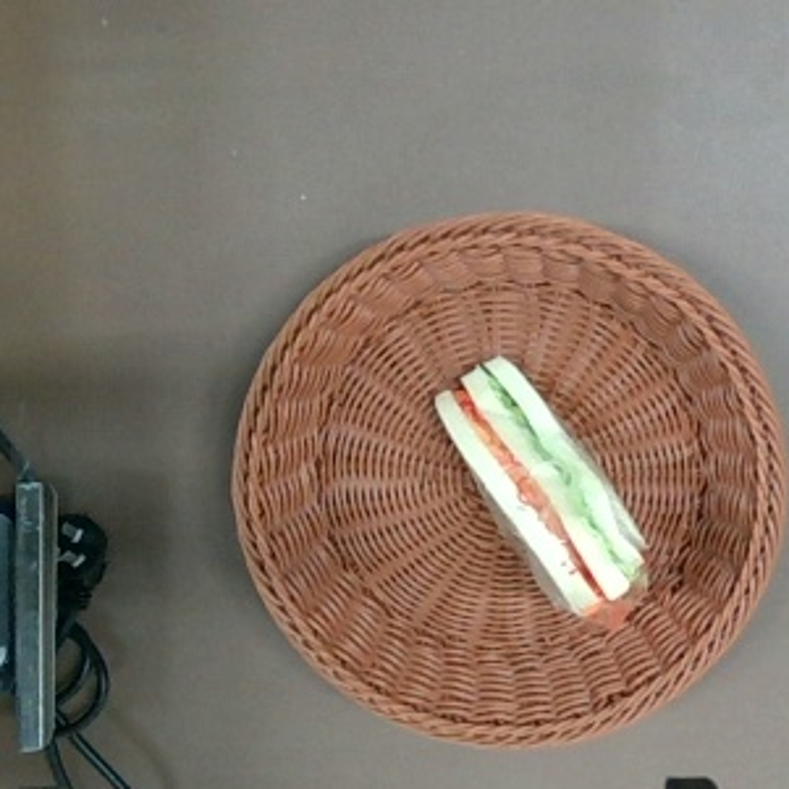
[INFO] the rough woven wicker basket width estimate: 28.8 centimetres
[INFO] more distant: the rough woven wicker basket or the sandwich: The rough woven wicker basket
